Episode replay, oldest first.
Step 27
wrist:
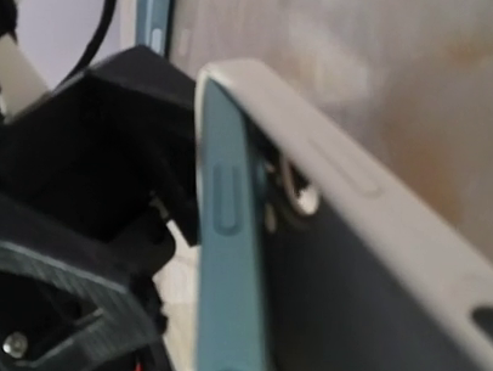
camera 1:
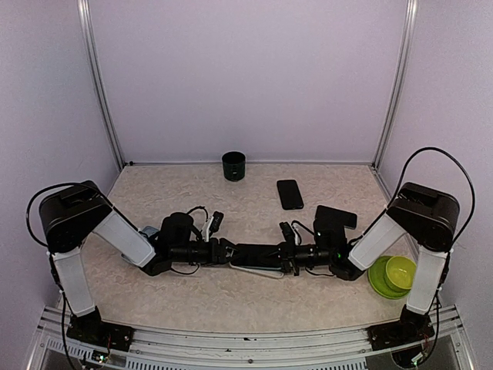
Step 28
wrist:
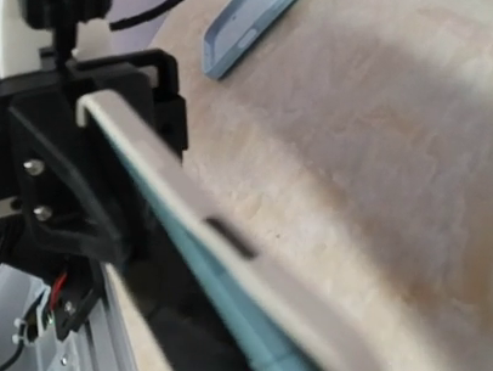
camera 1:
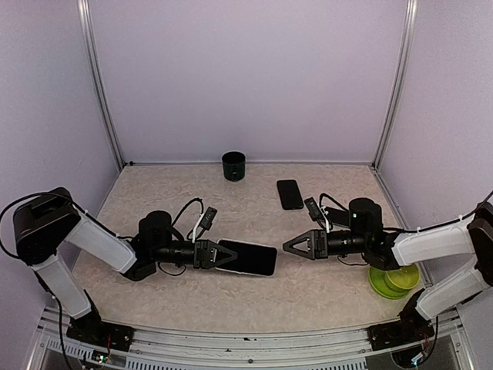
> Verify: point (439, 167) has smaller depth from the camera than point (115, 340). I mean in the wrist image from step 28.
yes
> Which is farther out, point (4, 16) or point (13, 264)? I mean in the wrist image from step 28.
point (13, 264)
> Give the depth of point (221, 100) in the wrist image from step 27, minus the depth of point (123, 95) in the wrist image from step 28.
-0.121 m
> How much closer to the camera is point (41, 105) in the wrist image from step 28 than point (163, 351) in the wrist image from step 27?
0.241 m
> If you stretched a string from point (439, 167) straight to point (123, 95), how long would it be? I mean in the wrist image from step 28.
0.146 m
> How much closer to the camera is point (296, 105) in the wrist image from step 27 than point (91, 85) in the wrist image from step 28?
0.133 m
